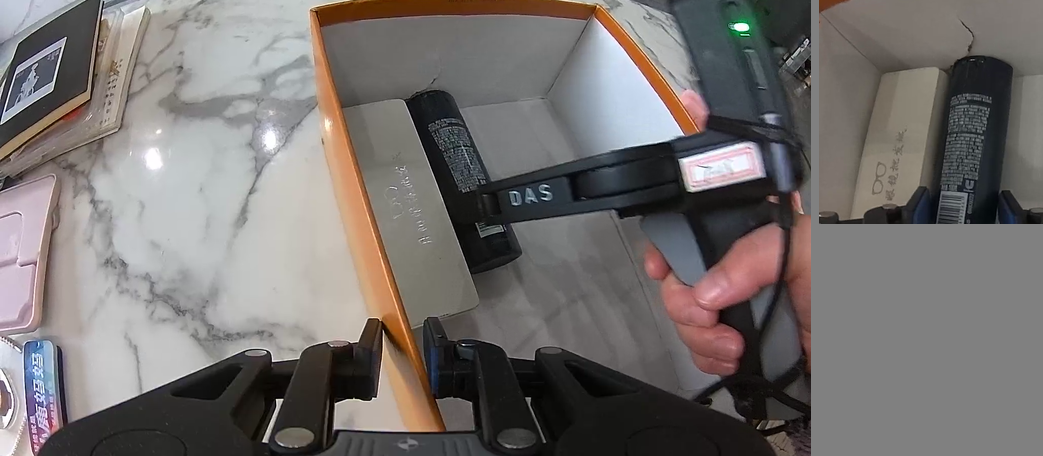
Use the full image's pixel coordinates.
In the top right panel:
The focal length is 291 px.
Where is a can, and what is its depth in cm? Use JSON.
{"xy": [969, 153], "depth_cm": 15.7}
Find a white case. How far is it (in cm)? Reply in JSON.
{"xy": [896, 146], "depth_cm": 17.4}
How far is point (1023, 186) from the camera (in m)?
0.163
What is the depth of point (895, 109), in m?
0.185
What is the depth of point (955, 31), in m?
0.165
